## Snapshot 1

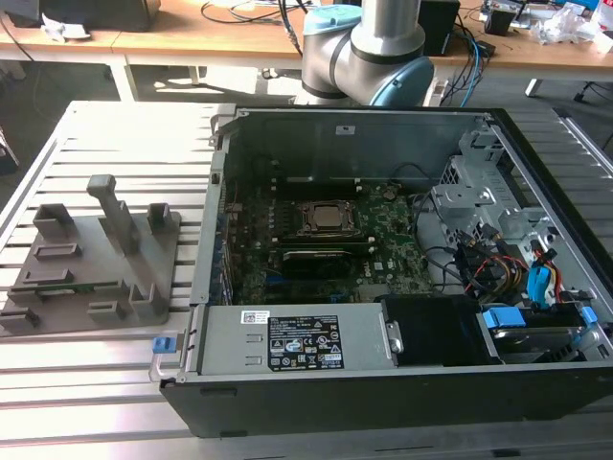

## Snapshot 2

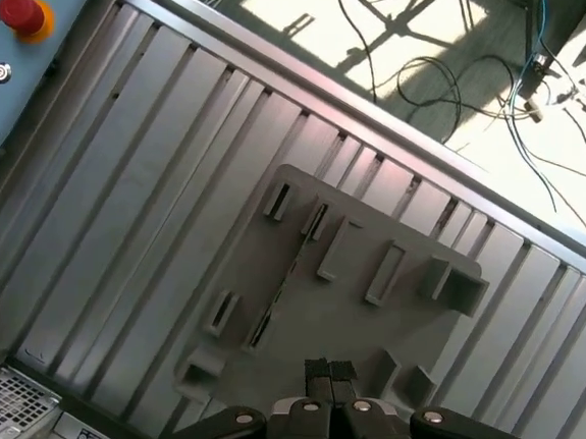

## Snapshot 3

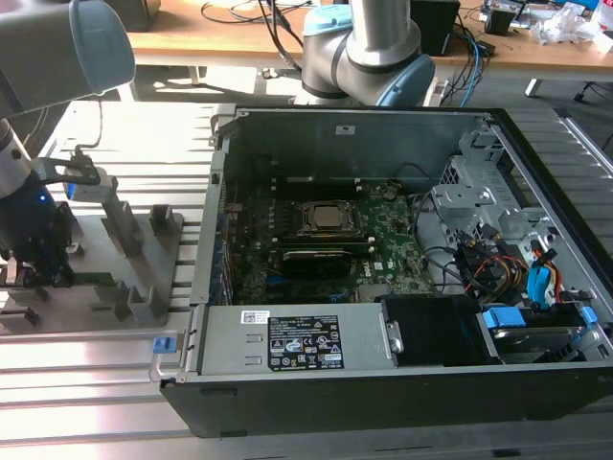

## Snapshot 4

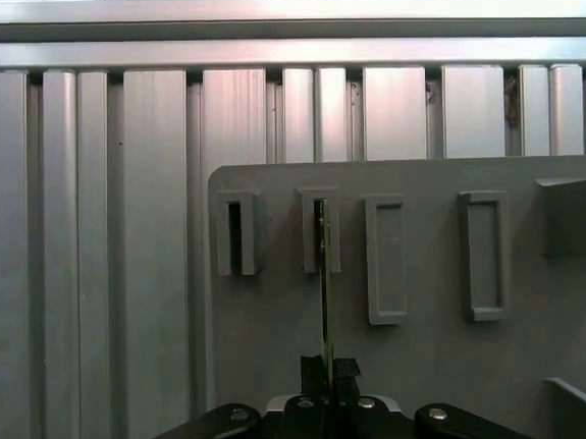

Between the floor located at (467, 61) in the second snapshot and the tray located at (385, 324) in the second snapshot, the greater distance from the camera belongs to the floor.
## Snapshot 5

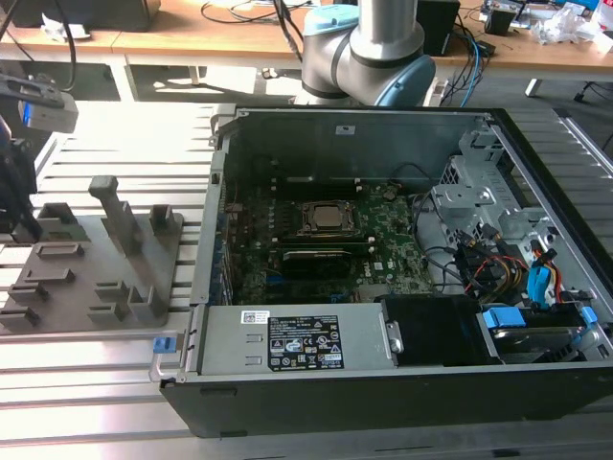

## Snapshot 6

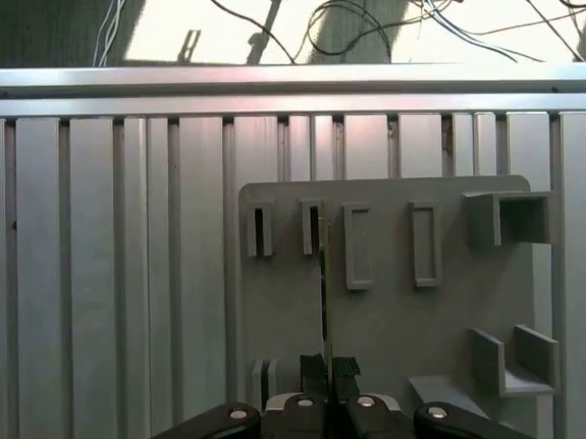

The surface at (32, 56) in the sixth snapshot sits 44.6 inches from the camera.
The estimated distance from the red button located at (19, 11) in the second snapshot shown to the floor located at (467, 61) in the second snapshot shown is 47.1 inches.
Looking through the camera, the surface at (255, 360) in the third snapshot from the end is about 7.5 inches away.
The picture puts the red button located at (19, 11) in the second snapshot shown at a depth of 12.1 inches.
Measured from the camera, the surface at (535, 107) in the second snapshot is 46.8 inches away.
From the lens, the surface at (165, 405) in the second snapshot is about 14.4 inches away.
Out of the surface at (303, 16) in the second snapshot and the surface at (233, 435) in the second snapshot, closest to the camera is the surface at (233, 435) in the second snapshot.
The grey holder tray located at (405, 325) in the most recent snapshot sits 11.0 inches from the camera.
